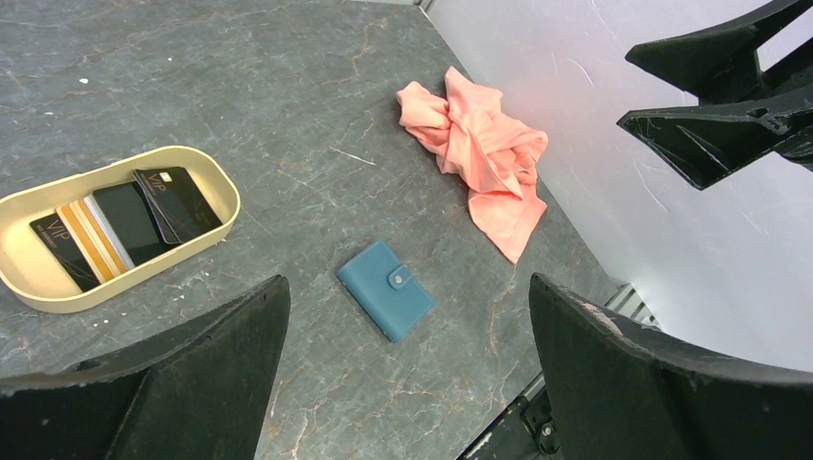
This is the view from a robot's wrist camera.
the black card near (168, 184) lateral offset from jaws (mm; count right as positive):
-240
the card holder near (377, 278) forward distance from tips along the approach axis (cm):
18.0
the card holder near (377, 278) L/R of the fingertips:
left
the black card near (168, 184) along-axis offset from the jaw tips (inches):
8.6
